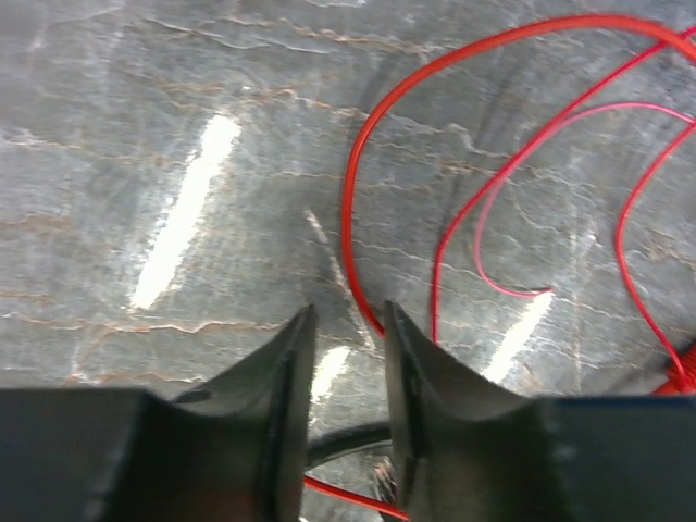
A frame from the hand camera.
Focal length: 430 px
Prompt: distance camera the surface at (570, 291)
Report lengths in inches. Digits only.
Response: 6.2

Prompt: distance camera the surface at (645, 84)
Report lengths in inches. Digits only.
Response: 5.5

Prompt: distance camera the surface at (275, 367)
Report lengths in inches. Digits only.
Response: 3.6

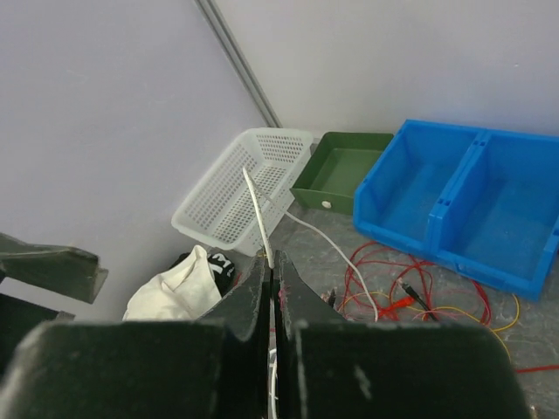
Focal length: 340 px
Prompt: distance camera the surface at (436, 294)
Report lengths in inches. Digits only.
Response: 22.3

Prompt: distance camera the surface at (182, 14)
Report lengths in inches. Digits only.
Response: 30.0

Prompt: distance camera the surface at (108, 168)
Report lengths in inches. Digits only.
Response: 28.6

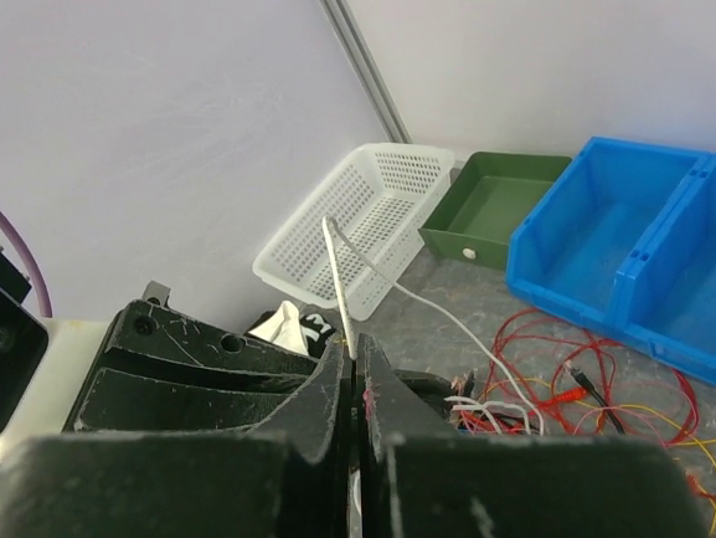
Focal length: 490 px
Prompt: distance camera the surface at (163, 142)
Report lengths in inches. Digits only.
Response: 29.1

Prompt: distance camera the surface at (709, 49)
Report lengths in inches. Digits only.
Response: 21.3

Prompt: distance camera the surface at (77, 329)
Report lengths in inches. Digits only.
Response: 7.2

